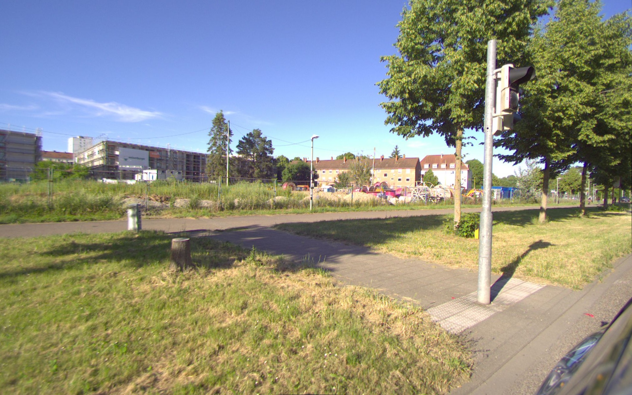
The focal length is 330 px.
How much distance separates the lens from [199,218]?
1437 cm

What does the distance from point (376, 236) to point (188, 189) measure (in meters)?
15.8

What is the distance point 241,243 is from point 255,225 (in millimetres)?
4137

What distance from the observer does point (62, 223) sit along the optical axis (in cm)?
1118

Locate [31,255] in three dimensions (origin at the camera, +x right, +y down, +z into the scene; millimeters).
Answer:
(-5544, 1170, 6459)

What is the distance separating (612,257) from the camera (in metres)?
7.42

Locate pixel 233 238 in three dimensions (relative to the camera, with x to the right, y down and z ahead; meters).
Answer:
(-2.23, 1.22, 9.30)

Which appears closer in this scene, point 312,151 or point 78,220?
point 78,220

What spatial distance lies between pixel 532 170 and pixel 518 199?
5298 millimetres

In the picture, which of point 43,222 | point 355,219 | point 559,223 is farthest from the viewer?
point 559,223

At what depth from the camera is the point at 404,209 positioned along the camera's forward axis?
953 inches

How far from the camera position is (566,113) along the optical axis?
49.2ft

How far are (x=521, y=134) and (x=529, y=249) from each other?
11.2 m

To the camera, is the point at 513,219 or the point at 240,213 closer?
the point at 240,213

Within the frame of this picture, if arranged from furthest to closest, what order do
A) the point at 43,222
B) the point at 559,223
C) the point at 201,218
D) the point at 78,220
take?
the point at 559,223 → the point at 201,218 → the point at 78,220 → the point at 43,222

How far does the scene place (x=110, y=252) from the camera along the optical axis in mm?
6786

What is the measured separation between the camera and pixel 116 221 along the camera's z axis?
12469 millimetres

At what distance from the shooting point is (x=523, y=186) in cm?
4779

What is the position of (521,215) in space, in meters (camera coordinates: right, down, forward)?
(14.58, 1.43, 22.72)

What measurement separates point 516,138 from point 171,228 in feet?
68.8

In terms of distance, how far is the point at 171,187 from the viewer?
72.6 ft

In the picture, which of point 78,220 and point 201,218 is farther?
point 201,218

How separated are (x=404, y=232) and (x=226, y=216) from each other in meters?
8.34
